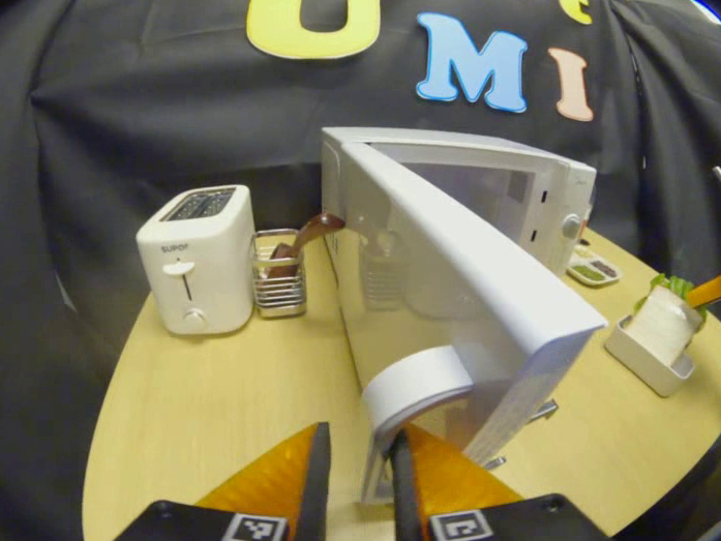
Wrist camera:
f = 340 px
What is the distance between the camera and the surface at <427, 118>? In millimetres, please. From the viewpoint of this photo, the surface at <427, 118> is 726 millimeters away.
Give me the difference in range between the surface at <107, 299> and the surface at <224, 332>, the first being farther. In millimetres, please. The range offset of the surface at <107, 299> beyond the surface at <224, 332> is 283 millimeters.
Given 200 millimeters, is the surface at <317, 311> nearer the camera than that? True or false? False.
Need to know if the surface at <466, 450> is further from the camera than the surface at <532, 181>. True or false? False.
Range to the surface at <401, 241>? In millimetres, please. The scene depth at the surface at <401, 241> is 188 millimeters.
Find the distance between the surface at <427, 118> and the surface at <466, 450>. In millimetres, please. A straight line from the surface at <427, 118> to the surface at <466, 450> would be 804 millimeters long.
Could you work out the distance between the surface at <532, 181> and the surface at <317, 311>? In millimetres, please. Taking depth into account, the surface at <532, 181> and the surface at <317, 311> are 423 millimeters apart.
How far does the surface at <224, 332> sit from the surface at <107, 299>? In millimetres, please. The distance separating the surface at <107, 299> and the surface at <224, 332> is roughly 580 millimeters.
